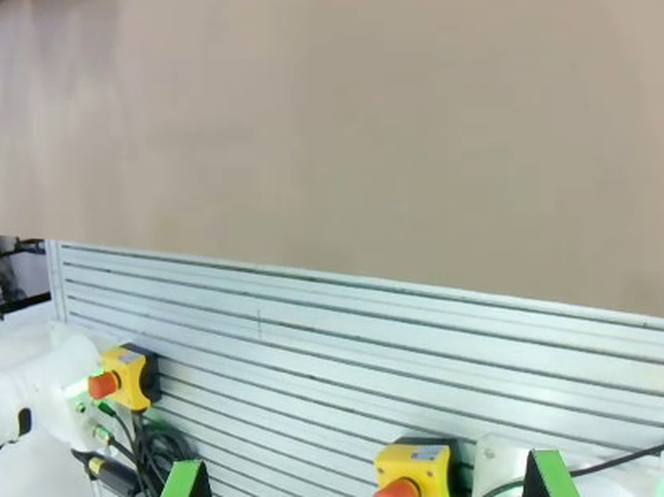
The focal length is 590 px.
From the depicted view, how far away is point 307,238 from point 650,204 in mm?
261

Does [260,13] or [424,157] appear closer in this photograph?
[424,157]

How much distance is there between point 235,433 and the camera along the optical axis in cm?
78.2

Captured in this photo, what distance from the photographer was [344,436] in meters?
0.67

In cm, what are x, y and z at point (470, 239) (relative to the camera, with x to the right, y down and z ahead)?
(9.4, -0.7, 39.3)

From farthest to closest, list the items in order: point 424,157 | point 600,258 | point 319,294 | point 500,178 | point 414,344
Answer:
point 319,294, point 414,344, point 424,157, point 500,178, point 600,258

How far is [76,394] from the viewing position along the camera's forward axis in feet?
2.81

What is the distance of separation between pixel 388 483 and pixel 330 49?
1.360ft

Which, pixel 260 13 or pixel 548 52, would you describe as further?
pixel 260 13

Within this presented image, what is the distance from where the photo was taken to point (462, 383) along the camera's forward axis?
0.56 metres

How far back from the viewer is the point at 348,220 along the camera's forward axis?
44.6 cm

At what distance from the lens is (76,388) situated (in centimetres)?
86.0

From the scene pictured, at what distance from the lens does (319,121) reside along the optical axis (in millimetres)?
445

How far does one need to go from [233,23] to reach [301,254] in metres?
0.21

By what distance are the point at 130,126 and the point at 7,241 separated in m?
2.57

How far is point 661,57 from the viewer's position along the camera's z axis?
29.8 centimetres

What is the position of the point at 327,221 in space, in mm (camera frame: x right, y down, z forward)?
(-4, -21, 459)
